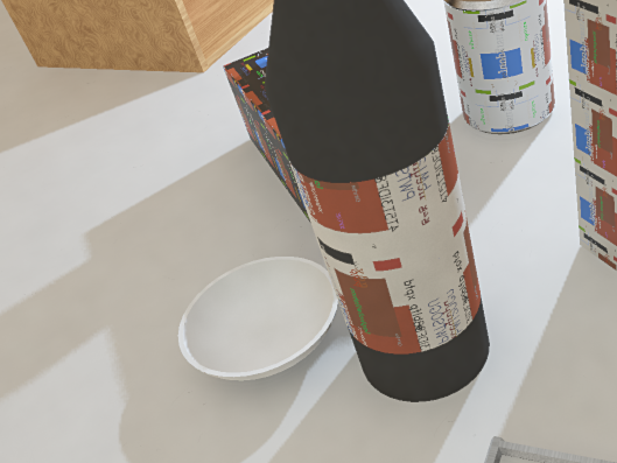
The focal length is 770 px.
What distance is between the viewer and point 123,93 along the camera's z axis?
0.84 m

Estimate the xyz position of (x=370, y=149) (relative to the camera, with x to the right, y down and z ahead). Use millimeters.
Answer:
(26, -34, 315)

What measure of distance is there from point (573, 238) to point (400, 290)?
17.3 centimetres

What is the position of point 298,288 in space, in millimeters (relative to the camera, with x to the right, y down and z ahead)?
(-7, 37, 502)

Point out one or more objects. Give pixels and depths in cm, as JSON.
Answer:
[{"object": "can", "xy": [502, 47], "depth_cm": 54.1}, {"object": "hex key", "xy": [556, 460], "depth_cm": 35.7}, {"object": "bowl", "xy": [258, 318], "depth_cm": 49.8}]

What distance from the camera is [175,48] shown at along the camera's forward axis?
82.8 centimetres

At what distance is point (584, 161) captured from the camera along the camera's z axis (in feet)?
1.39

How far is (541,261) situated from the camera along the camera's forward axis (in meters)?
0.47

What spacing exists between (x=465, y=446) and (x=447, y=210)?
0.411 feet

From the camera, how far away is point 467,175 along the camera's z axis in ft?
1.85

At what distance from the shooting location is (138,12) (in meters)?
0.82

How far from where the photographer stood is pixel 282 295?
506mm

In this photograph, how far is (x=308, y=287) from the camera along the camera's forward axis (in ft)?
1.63
